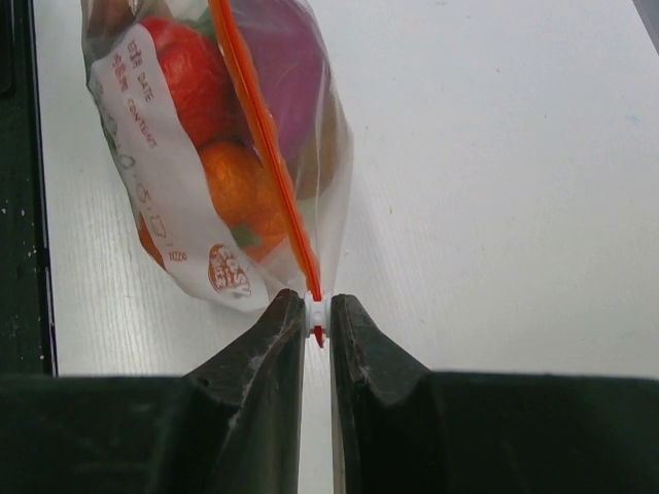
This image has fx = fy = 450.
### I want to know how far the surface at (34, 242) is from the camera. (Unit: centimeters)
~36.8cm

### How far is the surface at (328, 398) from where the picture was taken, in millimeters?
~371mm

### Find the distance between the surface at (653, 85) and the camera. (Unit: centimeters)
~52.8cm

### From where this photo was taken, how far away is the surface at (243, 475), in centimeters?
~5.6cm

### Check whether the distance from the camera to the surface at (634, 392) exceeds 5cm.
no

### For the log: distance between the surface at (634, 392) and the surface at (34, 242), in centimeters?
~43.1cm

